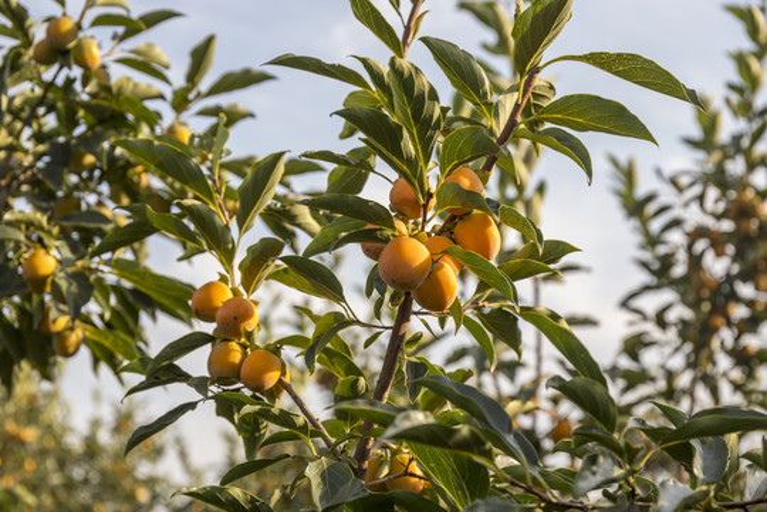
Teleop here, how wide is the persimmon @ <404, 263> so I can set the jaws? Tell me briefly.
Around 0.05 meters, I'd say.
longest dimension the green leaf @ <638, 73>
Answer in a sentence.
That's around 0.16 meters.
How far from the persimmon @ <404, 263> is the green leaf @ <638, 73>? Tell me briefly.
Around 0.31 meters, point to point.
